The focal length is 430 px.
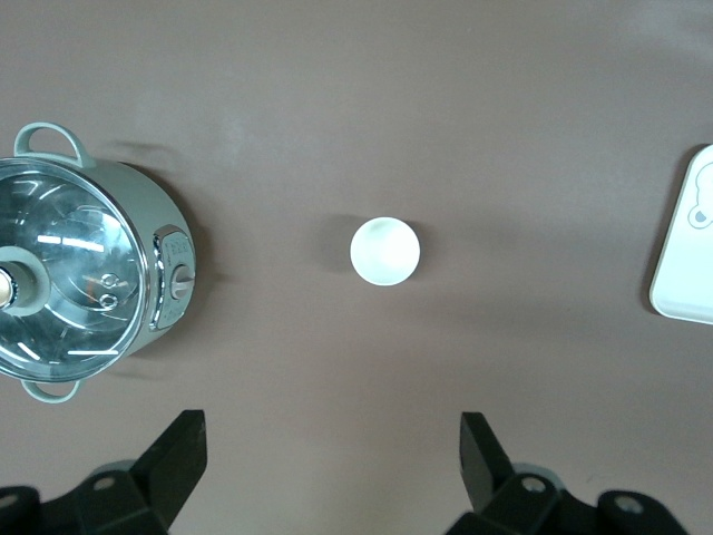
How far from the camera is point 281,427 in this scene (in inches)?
24.44

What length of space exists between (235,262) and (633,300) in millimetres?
529

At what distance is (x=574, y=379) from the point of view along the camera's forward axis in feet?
1.933

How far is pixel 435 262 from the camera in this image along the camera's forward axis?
1.857 ft

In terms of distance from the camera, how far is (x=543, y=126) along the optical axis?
0.528 meters

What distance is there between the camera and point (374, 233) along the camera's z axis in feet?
1.596

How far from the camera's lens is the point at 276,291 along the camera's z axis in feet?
1.910

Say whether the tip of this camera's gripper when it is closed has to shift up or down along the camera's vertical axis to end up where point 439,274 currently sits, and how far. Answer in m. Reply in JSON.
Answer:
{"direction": "up", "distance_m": 0.059}

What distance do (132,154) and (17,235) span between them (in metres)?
0.161

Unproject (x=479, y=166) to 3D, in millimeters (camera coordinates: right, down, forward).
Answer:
(150, -132, 540)

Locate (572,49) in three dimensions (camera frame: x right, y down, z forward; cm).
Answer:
(25.3, -26.5, 51.0)

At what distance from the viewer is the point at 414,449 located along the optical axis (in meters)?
0.619

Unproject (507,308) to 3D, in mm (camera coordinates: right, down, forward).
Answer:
(196, 48, 574)

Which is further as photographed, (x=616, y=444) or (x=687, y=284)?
(x=616, y=444)

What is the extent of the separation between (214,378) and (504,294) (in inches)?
16.40

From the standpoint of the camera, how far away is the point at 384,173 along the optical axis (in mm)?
547

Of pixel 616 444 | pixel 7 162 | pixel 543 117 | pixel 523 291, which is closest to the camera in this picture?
pixel 7 162

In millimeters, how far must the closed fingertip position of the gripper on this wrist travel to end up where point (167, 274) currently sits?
373

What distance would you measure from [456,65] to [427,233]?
0.676ft

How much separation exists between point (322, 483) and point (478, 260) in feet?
1.298

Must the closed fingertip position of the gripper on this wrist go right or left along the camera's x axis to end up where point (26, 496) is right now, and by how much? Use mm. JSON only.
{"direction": "left", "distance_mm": 66}

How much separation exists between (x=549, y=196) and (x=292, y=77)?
0.354m

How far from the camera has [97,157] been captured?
557mm

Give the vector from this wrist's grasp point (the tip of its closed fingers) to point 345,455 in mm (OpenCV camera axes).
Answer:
(-10, 203, 461)

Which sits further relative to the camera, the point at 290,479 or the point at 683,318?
the point at 290,479

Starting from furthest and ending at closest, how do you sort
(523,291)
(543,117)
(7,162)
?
1. (523,291)
2. (543,117)
3. (7,162)

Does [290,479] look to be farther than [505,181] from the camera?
Yes
